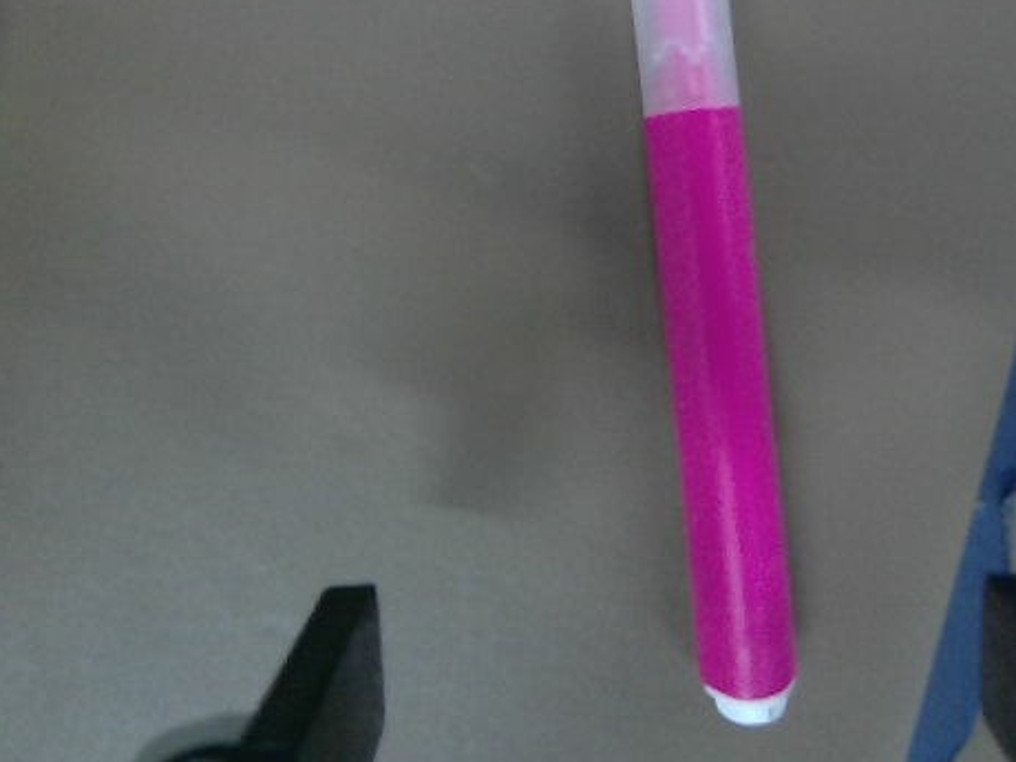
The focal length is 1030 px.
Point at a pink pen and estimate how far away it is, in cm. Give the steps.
Position in the image: (699, 182)
Endpoints: (664, 305), (758, 295)
Apparent size = √((758 - 664)² + (305 - 295)²) = 95 px
Physical size ≈ 1.5 cm
Depth = focal length × physical size / apparent size = 1030 × 1.5 / 95 = 16.3 cm
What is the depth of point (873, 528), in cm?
17.4
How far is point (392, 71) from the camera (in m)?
0.169
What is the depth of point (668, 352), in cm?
16.7
